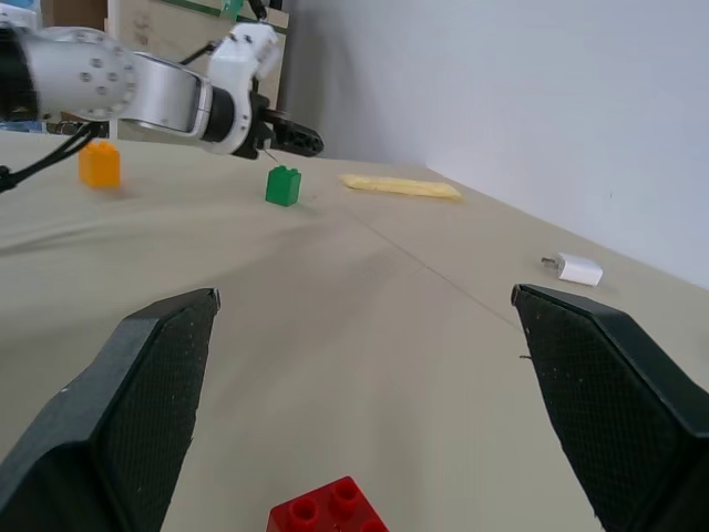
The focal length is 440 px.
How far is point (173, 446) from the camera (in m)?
0.076
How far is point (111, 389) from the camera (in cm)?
6.1
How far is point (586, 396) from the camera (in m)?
0.075
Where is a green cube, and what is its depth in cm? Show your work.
Position in the image: (284, 182)
Opposite edges: (280, 206), (286, 167)
Size in the image = √((286 - 280)² + (206 - 167)²) = 39 px
True size ≈ 4.7 cm
Depth = focal length × true size / size in the image = 440 × 4.7 / 39 = 53.0 cm
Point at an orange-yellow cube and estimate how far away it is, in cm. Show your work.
Position in the image: (100, 160)
Opposite edges: (98, 144), (100, 187)
Size in the image = √((100 - 98)² + (187 - 144)²) = 43 px
True size ≈ 4.3 cm
Depth = focal length × true size / size in the image = 440 × 4.3 / 43 = 44.0 cm
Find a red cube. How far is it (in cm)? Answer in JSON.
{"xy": [334, 509], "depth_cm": 13.6}
